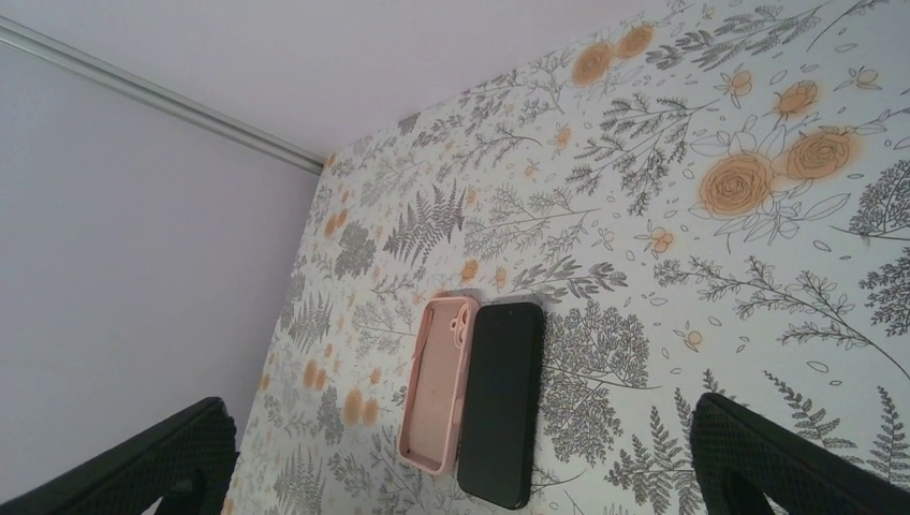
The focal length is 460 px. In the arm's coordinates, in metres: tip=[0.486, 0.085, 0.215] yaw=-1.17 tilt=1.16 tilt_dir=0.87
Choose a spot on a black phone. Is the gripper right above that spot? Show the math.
Black phone: pixel (507, 348)
Spot straight below the gripper: (789, 478)
Gap right in the picture: about -0.161 m
Gap up in the picture: about 0.101 m
Picture right, in the arm's axes = (cos(yaw), sin(yaw)) = (cos(-1.17), sin(-1.17)) = (0.390, -0.921)
Picture up, in the arm's axes = (-sin(yaw), cos(yaw)) = (0.921, 0.390)
Move = gap right * picture right + gap up * picture up = -0.161 * (0.390, -0.921) + 0.101 * (0.921, 0.390) = (0.030, 0.188) m
New position = tip + move = (0.486, 0.085) + (0.030, 0.188) = (0.516, 0.273) m
Distance to move = sqrt(0.030^2 + 0.188^2) = 0.190 m
Lined up (within 0.02 m)? 0.190 >= 0.02, so no
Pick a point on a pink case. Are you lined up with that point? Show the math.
Pink case: pixel (434, 401)
Spot straight below the gripper: (789, 478)
Gap right in the picture: about -0.259 m
Gap up in the picture: about 0.077 m
Picture right, in the arm's axes = (cos(yaw), sin(yaw)) = (cos(-1.17), sin(-1.17)) = (0.390, -0.921)
Picture up, in the arm's axes = (-sin(yaw), cos(yaw)) = (0.921, 0.390)
Move = gap right * picture right + gap up * picture up = -0.259 * (0.390, -0.921) + 0.077 * (0.921, 0.390) = (-0.030, 0.269) m
New position = tip + move = (0.486, 0.085) + (-0.030, 0.269) = (0.456, 0.354) m
Distance to move = sqrt((-0.030)^2 + 0.269^2) = 0.271 m
Lined up (within 0.02 m)? 0.271 >= 0.02, so no
